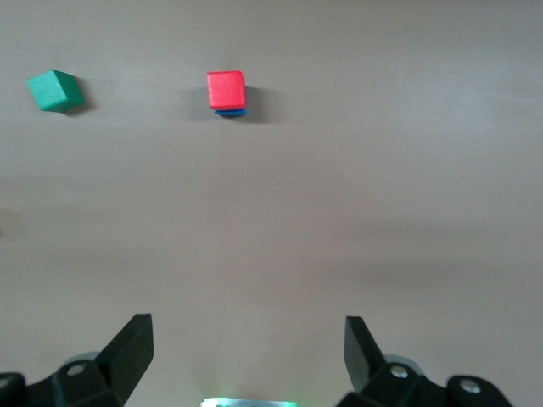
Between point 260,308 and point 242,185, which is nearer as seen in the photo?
point 242,185

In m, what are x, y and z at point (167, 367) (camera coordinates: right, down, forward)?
(-0.217, 0.332, 0.665)

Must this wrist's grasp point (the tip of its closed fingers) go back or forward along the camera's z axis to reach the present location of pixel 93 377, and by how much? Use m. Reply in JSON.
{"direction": "back", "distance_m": 0.057}

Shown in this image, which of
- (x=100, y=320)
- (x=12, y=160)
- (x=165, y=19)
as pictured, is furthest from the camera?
(x=100, y=320)

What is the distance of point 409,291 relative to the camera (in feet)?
2.07

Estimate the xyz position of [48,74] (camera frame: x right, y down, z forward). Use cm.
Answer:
(-35.1, -20.5, 50.8)

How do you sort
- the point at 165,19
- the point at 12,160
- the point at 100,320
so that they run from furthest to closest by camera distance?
the point at 100,320, the point at 12,160, the point at 165,19

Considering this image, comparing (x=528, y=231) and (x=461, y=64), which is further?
(x=528, y=231)

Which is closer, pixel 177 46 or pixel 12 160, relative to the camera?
pixel 177 46

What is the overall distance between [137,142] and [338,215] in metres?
0.38

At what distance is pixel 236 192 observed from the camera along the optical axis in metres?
0.59

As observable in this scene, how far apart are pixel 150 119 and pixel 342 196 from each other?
0.36 m

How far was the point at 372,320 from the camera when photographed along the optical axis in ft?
2.11

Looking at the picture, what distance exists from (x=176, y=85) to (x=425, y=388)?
56.8 centimetres

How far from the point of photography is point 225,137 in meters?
0.57

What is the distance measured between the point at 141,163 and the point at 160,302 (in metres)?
0.27

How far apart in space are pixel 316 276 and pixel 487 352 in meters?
0.39

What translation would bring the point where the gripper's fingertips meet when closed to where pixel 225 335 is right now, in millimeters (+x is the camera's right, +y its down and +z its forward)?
(-86, 199, 486)

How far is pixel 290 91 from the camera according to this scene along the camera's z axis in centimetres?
56.0

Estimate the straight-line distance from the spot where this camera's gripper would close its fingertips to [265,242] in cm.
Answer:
44.8

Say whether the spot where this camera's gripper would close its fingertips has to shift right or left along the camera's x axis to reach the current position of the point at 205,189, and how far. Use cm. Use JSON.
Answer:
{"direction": "left", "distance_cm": 11.2}

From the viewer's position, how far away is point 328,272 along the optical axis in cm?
62.3

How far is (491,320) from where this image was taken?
641mm

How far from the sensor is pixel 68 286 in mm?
631

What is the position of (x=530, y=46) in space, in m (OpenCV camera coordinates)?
(0.428, -0.265, 0.544)

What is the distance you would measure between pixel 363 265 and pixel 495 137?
0.33 meters

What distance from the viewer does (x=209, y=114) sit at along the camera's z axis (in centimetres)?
56.8
